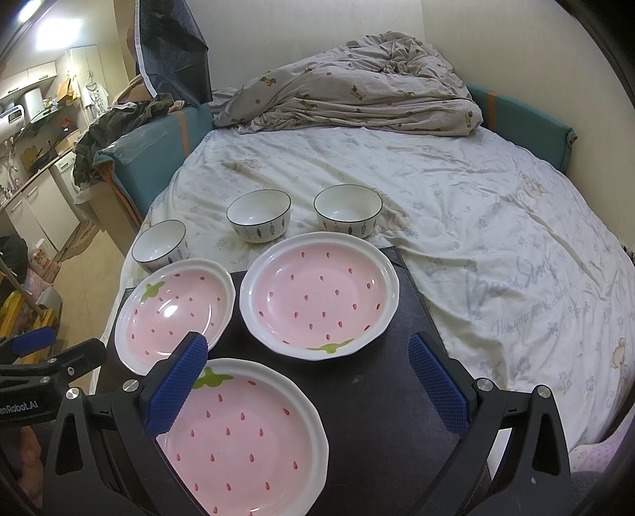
How far off is the surface at (164, 173) from whoever took this picture, in meters? -> 0.618 meters
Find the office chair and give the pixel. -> can't see any office chair
Where in the image can you see the rumpled duvet? -> (349, 99)
What depth would a depth sensor at the camera report for the surface at (478, 269), in meters? -> 0.281 meters
